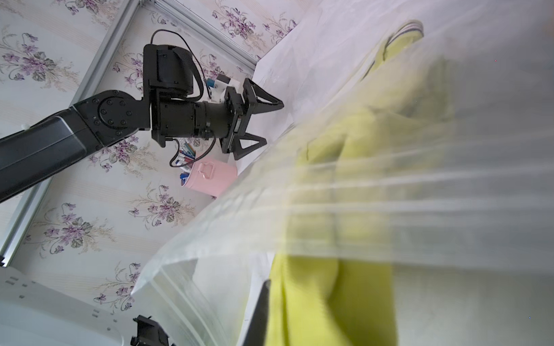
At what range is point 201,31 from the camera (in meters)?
0.74

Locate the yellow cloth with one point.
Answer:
(361,159)

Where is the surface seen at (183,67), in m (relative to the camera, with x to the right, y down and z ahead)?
(-0.147, -0.156, 0.357)

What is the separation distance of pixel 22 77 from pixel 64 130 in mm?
456

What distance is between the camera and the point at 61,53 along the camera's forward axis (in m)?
0.58

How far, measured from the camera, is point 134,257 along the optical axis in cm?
65.4

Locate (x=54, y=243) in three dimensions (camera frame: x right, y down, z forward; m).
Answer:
(-0.531, 0.155, 0.568)

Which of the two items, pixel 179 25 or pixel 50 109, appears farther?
pixel 179 25

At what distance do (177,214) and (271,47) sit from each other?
59.3cm

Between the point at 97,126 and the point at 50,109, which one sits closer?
the point at 97,126

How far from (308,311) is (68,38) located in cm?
83.0

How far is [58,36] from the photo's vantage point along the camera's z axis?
57.7 cm

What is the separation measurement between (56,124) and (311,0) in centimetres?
58.5

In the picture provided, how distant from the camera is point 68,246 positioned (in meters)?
0.58

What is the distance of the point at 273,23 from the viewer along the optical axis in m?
0.67

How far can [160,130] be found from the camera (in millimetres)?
347

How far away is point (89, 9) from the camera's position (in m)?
0.61

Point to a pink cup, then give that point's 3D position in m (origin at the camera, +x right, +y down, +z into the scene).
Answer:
(213, 175), at (-0.155, 0.005, 0.573)

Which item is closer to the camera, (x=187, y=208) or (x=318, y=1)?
(x=318, y=1)
